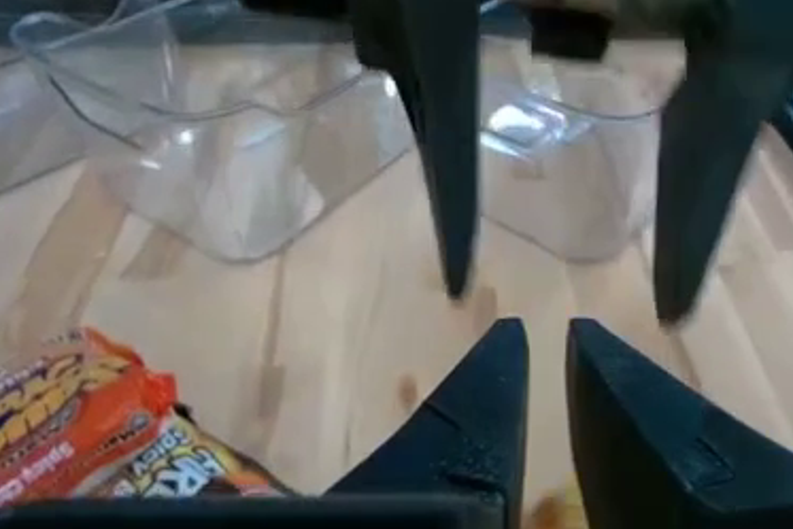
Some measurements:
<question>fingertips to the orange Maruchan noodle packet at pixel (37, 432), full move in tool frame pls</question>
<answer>left: 0.168m, down: 0.089m and forward: 0.104m</answer>
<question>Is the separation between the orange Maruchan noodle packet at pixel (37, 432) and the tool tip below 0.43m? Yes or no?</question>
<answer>yes</answer>
